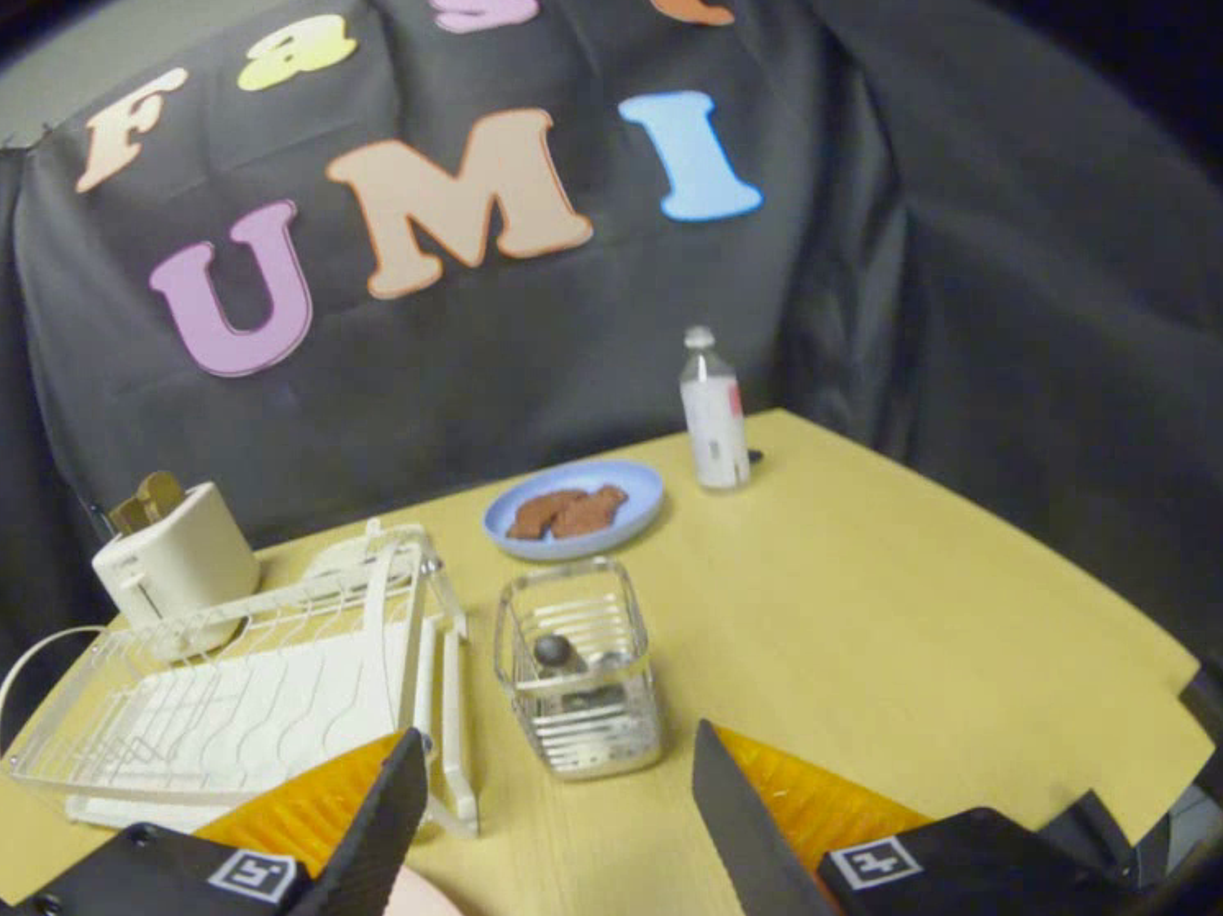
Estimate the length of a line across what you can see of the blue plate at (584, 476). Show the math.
Actual size ≈ 20.2 cm
Edge pixels: (490, 538), (661, 481)
Apparent size = √((661 − 490)² + (538 − 481)²) = 180 px
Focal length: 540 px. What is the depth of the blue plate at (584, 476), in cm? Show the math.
Distance = focal length × actual size / apparent size = 540 × 20.2 / 180 = 60.6 cm
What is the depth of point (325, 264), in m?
0.66
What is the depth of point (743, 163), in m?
0.62
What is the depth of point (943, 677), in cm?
25.3
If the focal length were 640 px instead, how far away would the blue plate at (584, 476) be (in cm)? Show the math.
Distance = focal length × actual size / apparent size = 640 × 20.2 / 180 = 71.8 cm
